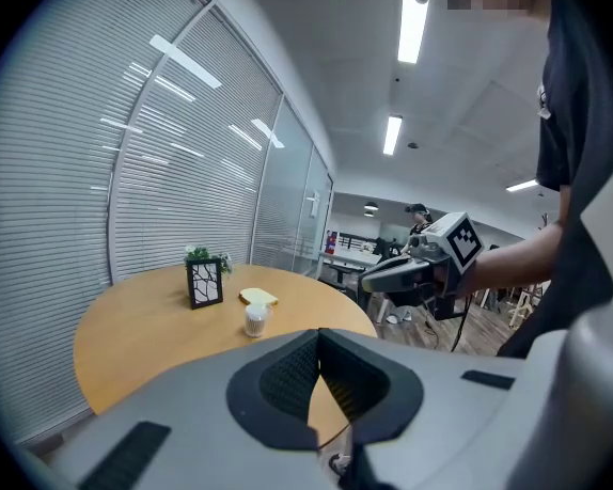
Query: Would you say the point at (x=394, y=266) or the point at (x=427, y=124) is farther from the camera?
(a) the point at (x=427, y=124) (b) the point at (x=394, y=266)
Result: (a)
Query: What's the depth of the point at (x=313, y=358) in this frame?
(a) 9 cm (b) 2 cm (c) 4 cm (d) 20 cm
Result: (a)
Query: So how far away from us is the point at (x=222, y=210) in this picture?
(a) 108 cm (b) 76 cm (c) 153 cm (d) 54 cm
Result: (a)
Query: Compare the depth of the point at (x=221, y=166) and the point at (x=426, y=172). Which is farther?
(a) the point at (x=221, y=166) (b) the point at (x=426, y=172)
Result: (b)
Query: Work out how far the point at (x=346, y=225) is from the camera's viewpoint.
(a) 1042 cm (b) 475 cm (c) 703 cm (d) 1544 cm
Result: (b)
